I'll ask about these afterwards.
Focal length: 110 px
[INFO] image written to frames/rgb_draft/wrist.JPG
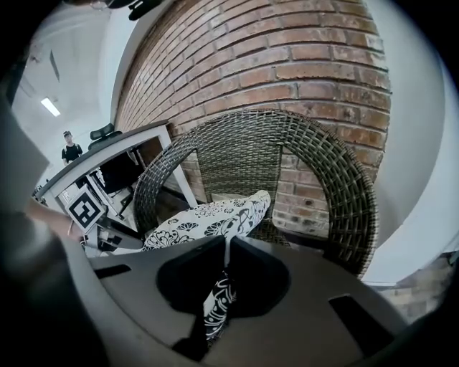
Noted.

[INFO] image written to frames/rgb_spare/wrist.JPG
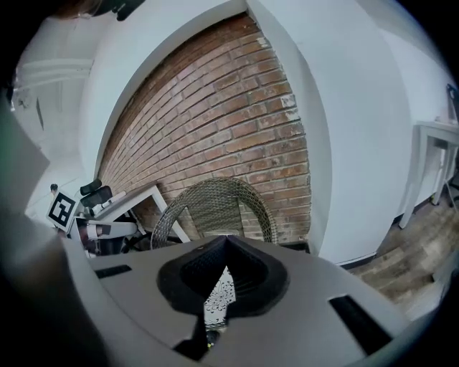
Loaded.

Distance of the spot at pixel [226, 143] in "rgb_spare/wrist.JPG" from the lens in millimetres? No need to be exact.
From where the picture was taken, the spot at pixel [226, 143] in "rgb_spare/wrist.JPG" is about 509 millimetres away.
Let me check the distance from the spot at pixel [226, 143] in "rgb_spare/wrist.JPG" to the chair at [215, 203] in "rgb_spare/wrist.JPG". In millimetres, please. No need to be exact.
The vector from the spot at pixel [226, 143] in "rgb_spare/wrist.JPG" to the chair at [215, 203] in "rgb_spare/wrist.JPG" has a length of 300 millimetres.
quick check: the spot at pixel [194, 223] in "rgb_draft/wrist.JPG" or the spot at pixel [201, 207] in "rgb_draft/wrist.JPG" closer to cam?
Checking the spot at pixel [194, 223] in "rgb_draft/wrist.JPG" against the spot at pixel [201, 207] in "rgb_draft/wrist.JPG", the one with less depth is the spot at pixel [194, 223] in "rgb_draft/wrist.JPG".
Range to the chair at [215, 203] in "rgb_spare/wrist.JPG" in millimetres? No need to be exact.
The estimated depth of the chair at [215, 203] in "rgb_spare/wrist.JPG" from the camera is 524 millimetres.
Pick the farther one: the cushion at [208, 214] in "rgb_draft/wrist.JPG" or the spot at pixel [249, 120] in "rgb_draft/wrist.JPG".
As for the cushion at [208, 214] in "rgb_draft/wrist.JPG" and the spot at pixel [249, 120] in "rgb_draft/wrist.JPG", the farther away is the cushion at [208, 214] in "rgb_draft/wrist.JPG".
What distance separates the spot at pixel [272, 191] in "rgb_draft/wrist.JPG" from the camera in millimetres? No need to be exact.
From the lens, the spot at pixel [272, 191] in "rgb_draft/wrist.JPG" is about 292 millimetres away.
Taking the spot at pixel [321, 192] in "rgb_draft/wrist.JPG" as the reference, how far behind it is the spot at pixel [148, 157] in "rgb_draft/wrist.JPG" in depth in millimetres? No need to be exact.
Behind the spot at pixel [321, 192] in "rgb_draft/wrist.JPG", at a greater camera distance, sits the spot at pixel [148, 157] in "rgb_draft/wrist.JPG", by 783 millimetres.
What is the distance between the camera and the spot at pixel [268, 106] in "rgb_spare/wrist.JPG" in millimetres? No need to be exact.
Seen from the camera, the spot at pixel [268, 106] in "rgb_spare/wrist.JPG" lies at a depth of 383 millimetres.
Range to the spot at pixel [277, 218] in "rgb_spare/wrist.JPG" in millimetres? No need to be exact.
The spot at pixel [277, 218] in "rgb_spare/wrist.JPG" lies at roughly 585 millimetres from the camera.
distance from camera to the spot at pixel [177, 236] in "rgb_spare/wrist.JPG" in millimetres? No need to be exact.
The depth of the spot at pixel [177, 236] in "rgb_spare/wrist.JPG" is 1058 millimetres.
